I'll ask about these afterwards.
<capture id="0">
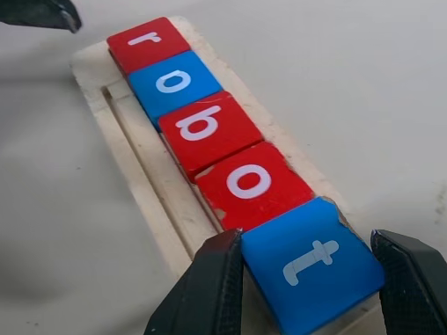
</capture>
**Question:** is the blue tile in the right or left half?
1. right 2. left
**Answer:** 1

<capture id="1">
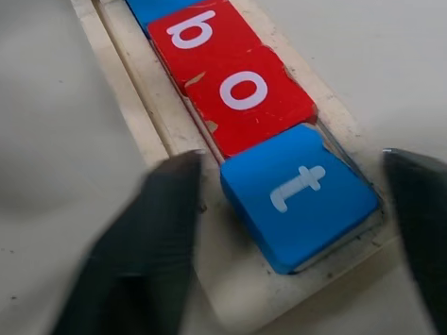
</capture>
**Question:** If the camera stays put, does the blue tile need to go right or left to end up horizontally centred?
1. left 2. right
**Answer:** 1

